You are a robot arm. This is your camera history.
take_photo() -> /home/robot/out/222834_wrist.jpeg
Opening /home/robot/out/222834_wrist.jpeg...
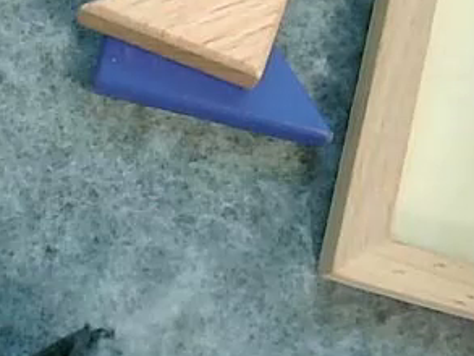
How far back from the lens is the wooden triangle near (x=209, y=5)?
13.5 cm.
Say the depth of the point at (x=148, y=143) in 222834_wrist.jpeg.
14.5 cm.
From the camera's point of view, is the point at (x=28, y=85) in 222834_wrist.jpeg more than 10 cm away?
Yes.
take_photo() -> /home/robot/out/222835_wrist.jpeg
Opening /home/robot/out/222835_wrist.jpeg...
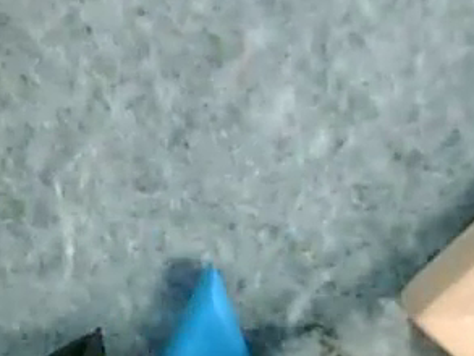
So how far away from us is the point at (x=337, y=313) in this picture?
11.9 cm.
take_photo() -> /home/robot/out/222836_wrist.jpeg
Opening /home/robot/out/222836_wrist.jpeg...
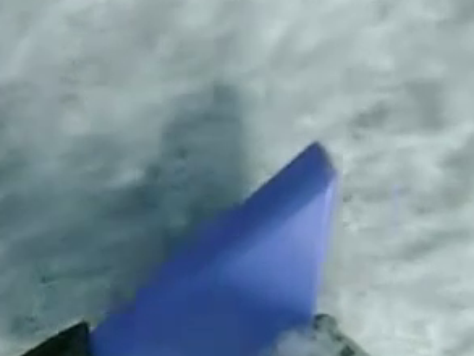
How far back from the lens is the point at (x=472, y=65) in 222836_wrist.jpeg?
10.9 cm.
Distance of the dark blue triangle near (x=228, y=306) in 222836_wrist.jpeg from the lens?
11.0 cm.
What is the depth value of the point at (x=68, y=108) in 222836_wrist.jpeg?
10.3 cm.
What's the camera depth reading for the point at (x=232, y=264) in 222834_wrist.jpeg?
14.3 cm.
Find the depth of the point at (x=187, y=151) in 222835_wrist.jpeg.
10.9 cm.
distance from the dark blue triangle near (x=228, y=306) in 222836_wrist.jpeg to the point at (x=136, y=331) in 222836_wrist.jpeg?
1.5 cm.
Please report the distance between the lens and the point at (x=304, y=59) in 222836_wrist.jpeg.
10.5 cm.
